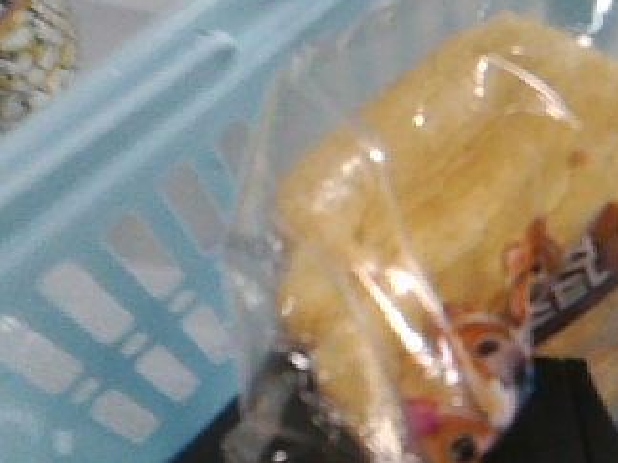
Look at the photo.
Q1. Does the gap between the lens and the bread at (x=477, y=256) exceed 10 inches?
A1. no

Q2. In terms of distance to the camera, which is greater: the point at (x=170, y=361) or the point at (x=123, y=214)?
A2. point at (x=170, y=361)

